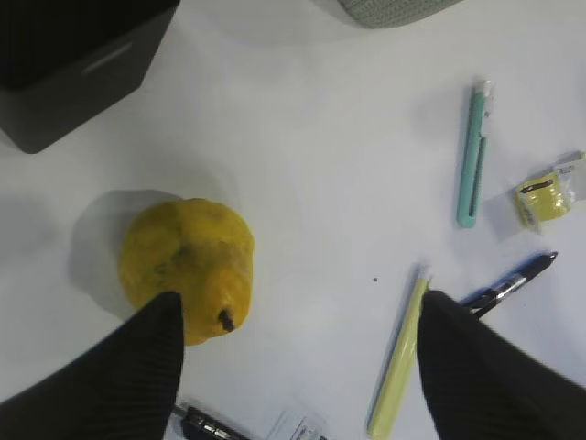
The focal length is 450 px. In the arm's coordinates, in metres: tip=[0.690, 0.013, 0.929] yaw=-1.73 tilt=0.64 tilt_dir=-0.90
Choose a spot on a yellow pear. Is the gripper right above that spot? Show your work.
Yellow pear: at (189, 247)
Spot straight below the gripper: (223, 296)
Offset right in the image: about -0.008 m
Offset up in the image: about 0.020 m
Image right, in the arm's axes = (cos(yaw), sin(yaw)) = (cos(-1.73), sin(-1.73)) = (-0.159, -0.987)
Image up, in the arm's axes = (-sin(yaw), cos(yaw)) = (0.987, -0.159)
Move = offset right * image right + offset up * image up = -0.008 * (-0.159, -0.987) + 0.020 * (0.987, -0.159) = (0.021, 0.005) m
Goal = tip + move = (0.690, 0.013) + (0.021, 0.005) = (0.711, 0.018) m
Length of the move = sqrt(0.021^2 + 0.005^2) = 0.022 m
Lined up (within 0.02 m)? 0.022 >= 0.02, so no
